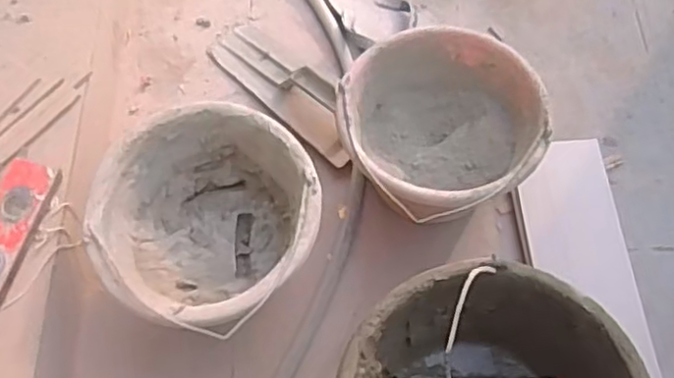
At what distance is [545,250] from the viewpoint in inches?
32.43

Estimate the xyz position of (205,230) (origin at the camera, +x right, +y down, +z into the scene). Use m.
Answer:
(-0.164, 0.052, 0.836)

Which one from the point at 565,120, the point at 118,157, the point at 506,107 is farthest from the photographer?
the point at 565,120

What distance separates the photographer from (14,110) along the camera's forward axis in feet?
2.731

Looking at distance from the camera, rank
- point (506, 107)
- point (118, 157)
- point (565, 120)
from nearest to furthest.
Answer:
point (118, 157), point (506, 107), point (565, 120)

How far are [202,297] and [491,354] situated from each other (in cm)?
34.8

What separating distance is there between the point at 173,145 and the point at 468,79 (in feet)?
1.226

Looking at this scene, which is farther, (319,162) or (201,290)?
(319,162)

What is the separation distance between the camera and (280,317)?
84.6 cm

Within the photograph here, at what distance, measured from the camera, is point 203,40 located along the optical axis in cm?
100.2

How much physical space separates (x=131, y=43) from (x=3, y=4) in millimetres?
174

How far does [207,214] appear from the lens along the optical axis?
0.841m

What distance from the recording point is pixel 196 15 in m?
1.023

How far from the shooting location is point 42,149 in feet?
2.683

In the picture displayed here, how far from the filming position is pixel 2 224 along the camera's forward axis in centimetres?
75.1

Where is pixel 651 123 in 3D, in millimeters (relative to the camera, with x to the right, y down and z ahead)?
(439, -92, 932)

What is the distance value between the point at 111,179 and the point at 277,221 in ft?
0.669

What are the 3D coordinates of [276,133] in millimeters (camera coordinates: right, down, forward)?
(-68, -63, 754)

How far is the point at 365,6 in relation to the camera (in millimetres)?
1005

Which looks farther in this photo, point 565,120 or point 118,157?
point 565,120

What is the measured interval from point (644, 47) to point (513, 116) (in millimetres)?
311

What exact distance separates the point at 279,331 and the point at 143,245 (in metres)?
0.199

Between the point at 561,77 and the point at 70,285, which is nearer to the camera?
the point at 70,285
